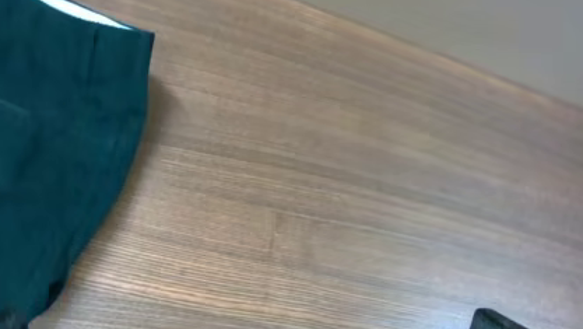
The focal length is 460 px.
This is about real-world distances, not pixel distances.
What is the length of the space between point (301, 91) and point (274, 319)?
245 millimetres

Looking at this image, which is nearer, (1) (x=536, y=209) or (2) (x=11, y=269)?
(2) (x=11, y=269)

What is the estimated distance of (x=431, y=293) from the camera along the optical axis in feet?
1.51

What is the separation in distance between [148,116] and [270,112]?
126 mm

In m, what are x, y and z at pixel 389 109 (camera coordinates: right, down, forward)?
(0.114, -0.064, 0.547)

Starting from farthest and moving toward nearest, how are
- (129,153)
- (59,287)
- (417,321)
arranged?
(417,321) > (129,153) > (59,287)

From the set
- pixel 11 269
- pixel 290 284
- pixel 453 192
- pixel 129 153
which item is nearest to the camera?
pixel 11 269

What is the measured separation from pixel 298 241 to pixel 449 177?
21.7 cm

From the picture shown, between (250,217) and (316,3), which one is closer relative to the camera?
(250,217)

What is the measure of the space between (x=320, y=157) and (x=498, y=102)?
305 mm

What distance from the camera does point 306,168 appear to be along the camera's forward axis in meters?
0.46

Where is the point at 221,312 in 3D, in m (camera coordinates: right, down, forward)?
(-0.058, 0.122, 0.367)

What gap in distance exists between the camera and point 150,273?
14.06 inches

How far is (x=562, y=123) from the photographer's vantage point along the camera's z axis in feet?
2.22

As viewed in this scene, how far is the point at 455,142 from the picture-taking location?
0.57 m

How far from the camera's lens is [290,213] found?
0.43 m

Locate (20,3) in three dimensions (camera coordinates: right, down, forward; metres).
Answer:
(-0.221, -0.132, 0.352)

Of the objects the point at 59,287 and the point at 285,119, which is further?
the point at 285,119

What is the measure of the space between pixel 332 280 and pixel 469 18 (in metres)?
0.37

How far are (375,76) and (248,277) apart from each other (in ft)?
0.99

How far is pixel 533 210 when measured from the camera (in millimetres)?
574

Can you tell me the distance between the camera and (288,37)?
0.53 meters

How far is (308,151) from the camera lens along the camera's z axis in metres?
0.47
